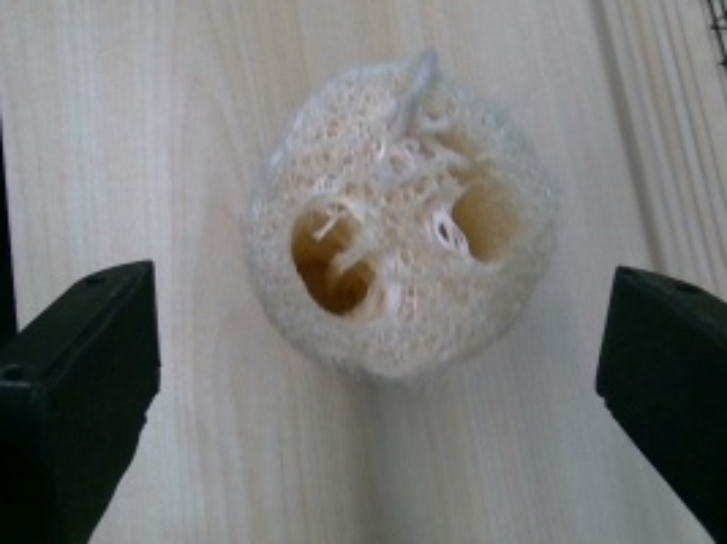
Operator: Could you estimate how far the loofah at pixel (398, 216) is from the camera? Reply in plain English.
Robot: About 11.5 cm from the camera.
Operator: how wide would u say the loofah at pixel (398, 216) is
Reply in plain English.
Robot: Roughly 5.7 cm.
